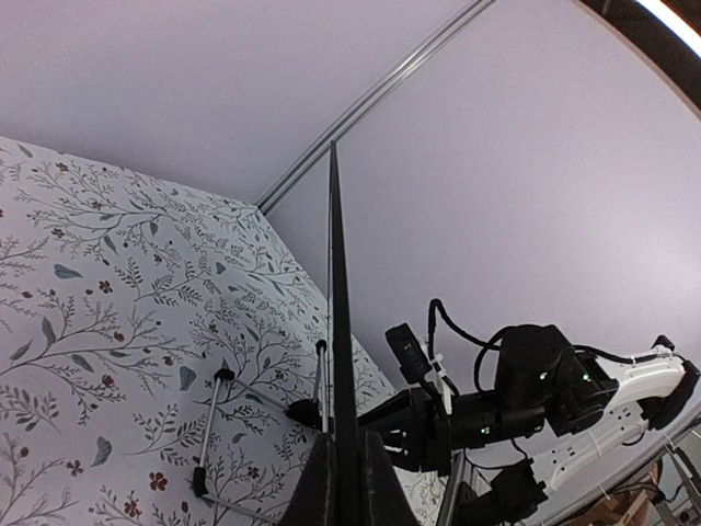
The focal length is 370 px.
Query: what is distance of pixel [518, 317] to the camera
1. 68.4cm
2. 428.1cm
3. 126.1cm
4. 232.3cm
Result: 1.
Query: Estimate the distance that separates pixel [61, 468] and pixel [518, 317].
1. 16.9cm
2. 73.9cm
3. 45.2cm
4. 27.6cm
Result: 2.
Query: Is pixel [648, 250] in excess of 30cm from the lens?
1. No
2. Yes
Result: 2.
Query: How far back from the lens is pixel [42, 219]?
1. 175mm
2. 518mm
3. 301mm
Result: 3.
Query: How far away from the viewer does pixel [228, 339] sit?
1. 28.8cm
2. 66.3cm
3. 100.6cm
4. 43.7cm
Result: 4.
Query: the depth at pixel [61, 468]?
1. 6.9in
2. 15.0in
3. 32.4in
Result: 1.
